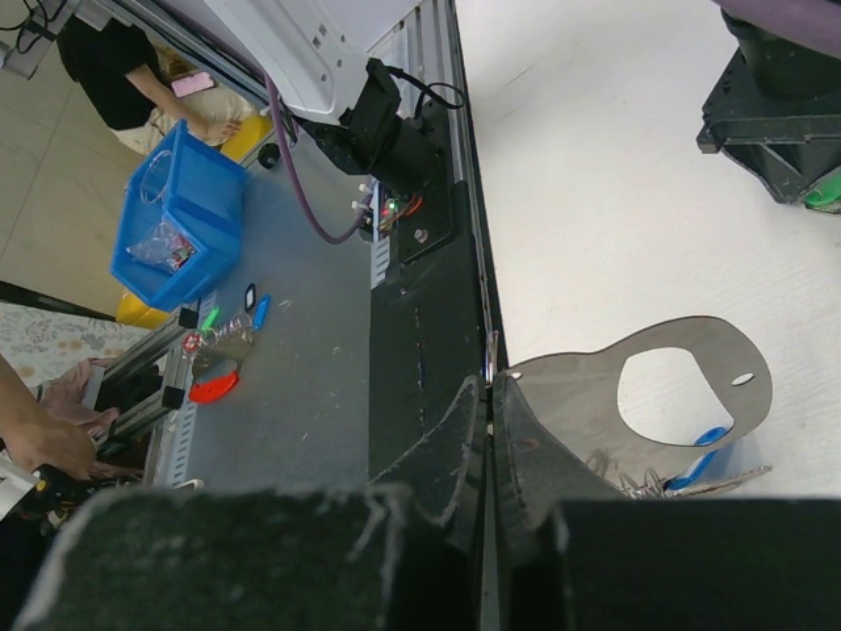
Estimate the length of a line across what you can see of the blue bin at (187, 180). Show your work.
Actual size ≈ 24.2 cm
Opposite edges: (130, 289), (229, 160)
Size in pixels = √((229 − 130)² + (289 − 160)²) = 163 px
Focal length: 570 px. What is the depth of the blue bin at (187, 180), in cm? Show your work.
Depth = focal length × actual size ÷ size in pixels = 570 × 24.2 ÷ 163 = 84.6 cm
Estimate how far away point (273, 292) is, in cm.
70.3
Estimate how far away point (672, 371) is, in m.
0.348
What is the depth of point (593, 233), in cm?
42.6
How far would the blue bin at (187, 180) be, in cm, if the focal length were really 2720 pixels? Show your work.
Depth = focal length × actual size ÷ size in pixels = 2720 × 24.2 ÷ 163 = 403.8 cm
